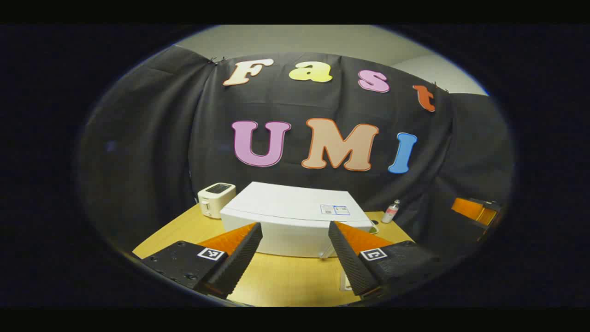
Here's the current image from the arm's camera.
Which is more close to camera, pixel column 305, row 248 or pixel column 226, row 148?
pixel column 305, row 248

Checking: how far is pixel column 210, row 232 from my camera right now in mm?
497 millimetres

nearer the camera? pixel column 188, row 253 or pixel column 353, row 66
pixel column 188, row 253

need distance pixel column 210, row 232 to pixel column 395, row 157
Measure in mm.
969 millimetres

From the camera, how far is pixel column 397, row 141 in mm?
621 millimetres

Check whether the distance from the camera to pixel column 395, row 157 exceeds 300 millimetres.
yes

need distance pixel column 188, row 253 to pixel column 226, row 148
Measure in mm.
767 millimetres

